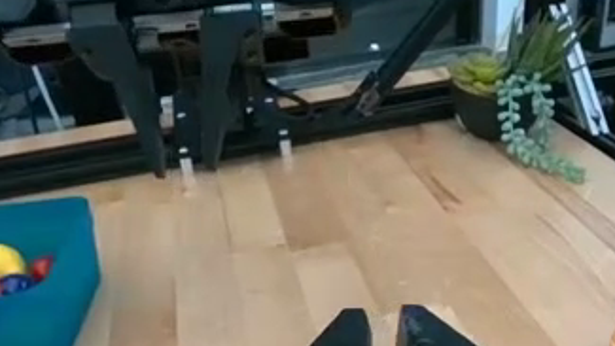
I'm trying to figure out how much farther back the surface at x=402, y=188 is than the surface at x=207, y=57. Any idea in centimeters?

25.5 centimetres more distance.

The surface at x=17, y=235 closer than 100 centimetres to the lens? Answer yes or no.

yes

Which one is closer to the lens, the surface at x=502, y=309 or the surface at x=40, y=267, in this image?

The surface at x=502, y=309 is nearer the lens.

